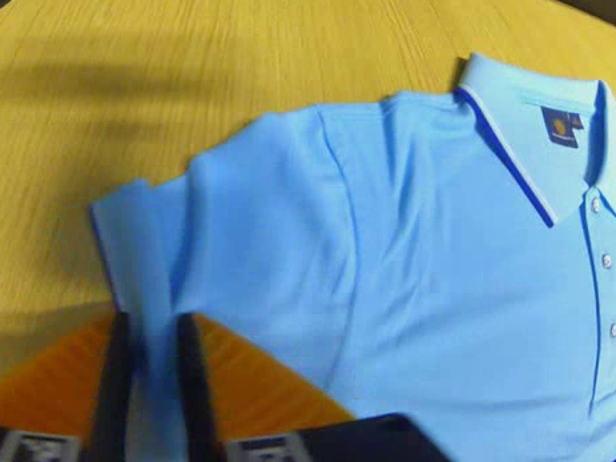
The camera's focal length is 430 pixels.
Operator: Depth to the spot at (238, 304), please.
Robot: approximately 162 mm
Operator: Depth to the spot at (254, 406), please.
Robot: approximately 103 mm
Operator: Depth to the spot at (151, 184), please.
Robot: approximately 169 mm
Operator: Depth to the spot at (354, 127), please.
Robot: approximately 203 mm
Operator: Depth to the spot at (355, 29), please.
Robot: approximately 239 mm
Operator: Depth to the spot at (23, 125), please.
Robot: approximately 159 mm
